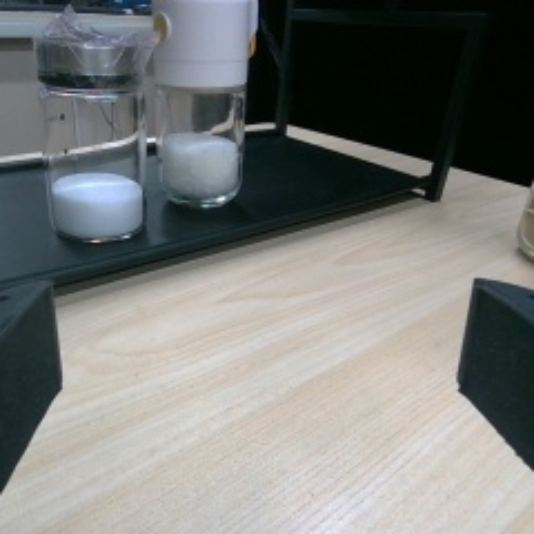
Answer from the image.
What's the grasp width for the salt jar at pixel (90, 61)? Best guess: 0.053m.
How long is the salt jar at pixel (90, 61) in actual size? Looks like 0.109m.
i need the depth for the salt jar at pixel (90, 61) Around 0.236m.
